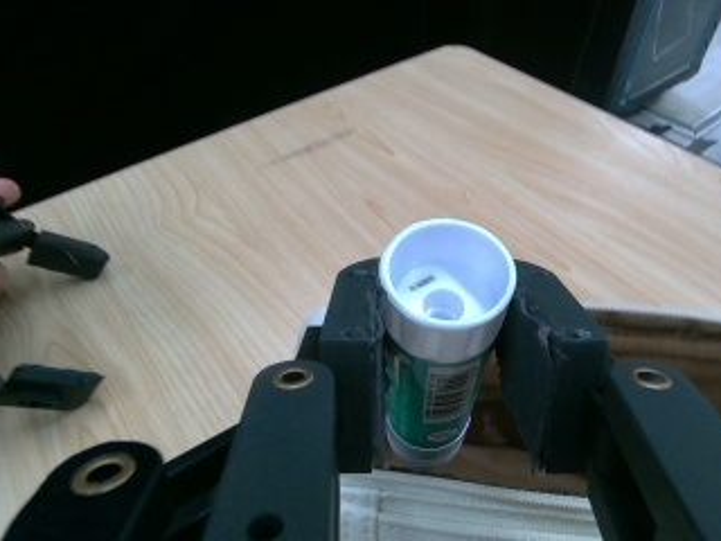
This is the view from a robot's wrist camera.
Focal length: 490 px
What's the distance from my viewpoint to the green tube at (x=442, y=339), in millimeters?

87 mm.

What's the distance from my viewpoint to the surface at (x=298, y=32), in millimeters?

1107 mm.

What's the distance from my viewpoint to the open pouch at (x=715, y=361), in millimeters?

162 mm.

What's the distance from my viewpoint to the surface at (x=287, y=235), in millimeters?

352 mm.

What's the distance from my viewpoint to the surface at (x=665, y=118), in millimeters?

1514 mm.

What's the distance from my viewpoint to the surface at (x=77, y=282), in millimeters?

335 mm.

